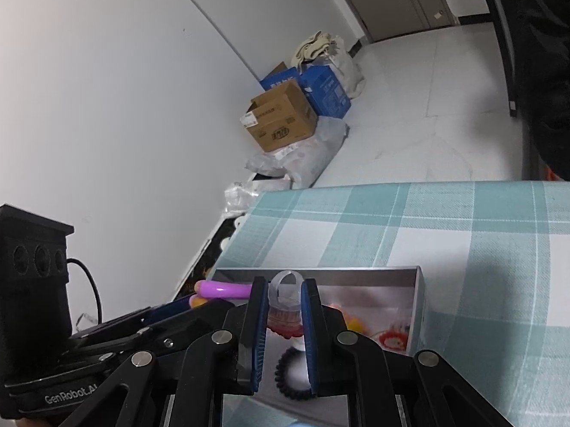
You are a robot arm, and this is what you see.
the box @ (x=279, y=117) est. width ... 11.5 in
